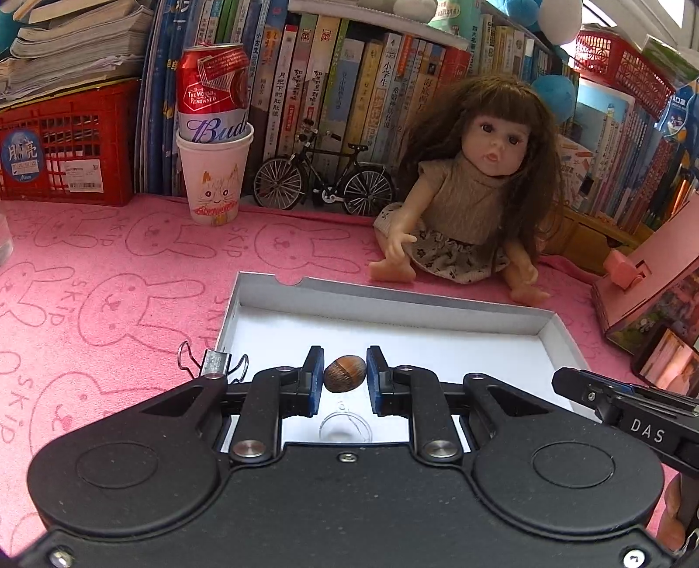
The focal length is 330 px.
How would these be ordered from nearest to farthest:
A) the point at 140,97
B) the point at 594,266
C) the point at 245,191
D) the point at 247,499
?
the point at 247,499 < the point at 140,97 < the point at 245,191 < the point at 594,266

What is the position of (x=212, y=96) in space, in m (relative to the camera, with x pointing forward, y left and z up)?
(0.227, 0.113, 0.149)

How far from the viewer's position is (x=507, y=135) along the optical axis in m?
0.259

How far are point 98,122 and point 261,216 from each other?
0.747 ft

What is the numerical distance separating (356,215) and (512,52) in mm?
321

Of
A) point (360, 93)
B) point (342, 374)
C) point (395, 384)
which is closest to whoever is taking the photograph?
point (395, 384)

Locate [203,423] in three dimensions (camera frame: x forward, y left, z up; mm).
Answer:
(69, 36, -37)

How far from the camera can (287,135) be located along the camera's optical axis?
1.150 feet

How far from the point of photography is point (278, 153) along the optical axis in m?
0.359

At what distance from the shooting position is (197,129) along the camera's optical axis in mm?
243

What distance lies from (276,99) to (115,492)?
0.373 meters

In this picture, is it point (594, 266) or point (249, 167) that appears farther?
point (594, 266)

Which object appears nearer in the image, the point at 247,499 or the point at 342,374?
the point at 247,499

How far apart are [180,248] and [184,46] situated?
211mm

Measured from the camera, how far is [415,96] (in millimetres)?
336

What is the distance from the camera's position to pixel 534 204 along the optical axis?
0.976 feet

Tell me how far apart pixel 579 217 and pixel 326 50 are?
1.429 ft

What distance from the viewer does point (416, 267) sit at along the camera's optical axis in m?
0.337

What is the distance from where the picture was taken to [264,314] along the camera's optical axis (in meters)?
0.240

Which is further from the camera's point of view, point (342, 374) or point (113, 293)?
point (113, 293)

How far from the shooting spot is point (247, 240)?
1.043ft

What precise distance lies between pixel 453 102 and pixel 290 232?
0.703ft

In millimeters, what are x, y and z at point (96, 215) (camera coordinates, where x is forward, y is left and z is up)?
(288, 287, 69)
